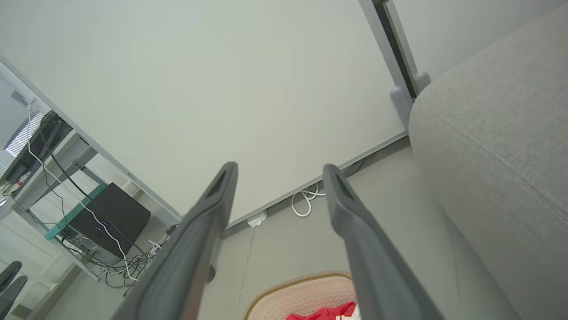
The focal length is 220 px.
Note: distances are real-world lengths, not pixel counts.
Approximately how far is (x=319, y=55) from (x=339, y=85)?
0.109 metres

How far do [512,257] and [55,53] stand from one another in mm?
1102

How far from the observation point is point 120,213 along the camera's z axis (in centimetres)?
188.6

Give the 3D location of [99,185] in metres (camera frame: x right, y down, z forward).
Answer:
(-1.630, 0.241, 1.875)

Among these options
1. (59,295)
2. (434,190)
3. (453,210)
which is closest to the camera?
(453,210)

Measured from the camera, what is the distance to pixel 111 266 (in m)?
1.554

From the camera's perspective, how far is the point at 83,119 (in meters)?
0.724

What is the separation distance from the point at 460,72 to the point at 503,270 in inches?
12.03

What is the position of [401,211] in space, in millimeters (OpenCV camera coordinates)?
(348, 156, 628)

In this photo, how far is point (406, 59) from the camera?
63.5cm

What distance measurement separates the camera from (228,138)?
0.763 metres

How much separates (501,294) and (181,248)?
1.928 ft

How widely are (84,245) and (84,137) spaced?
3.788 feet

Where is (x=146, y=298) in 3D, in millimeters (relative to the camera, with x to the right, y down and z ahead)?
(-34, 35, 52)

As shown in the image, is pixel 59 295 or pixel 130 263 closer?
pixel 130 263

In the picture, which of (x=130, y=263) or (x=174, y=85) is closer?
(x=174, y=85)

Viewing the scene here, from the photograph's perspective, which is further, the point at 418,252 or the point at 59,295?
the point at 59,295

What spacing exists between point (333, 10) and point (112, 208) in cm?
221.2

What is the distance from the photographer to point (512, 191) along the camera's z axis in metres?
0.208

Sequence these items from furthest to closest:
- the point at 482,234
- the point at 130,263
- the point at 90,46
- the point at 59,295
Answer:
the point at 59,295
the point at 130,263
the point at 90,46
the point at 482,234

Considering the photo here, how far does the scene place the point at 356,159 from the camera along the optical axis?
807 millimetres

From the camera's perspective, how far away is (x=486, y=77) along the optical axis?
0.301m

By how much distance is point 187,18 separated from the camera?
576mm
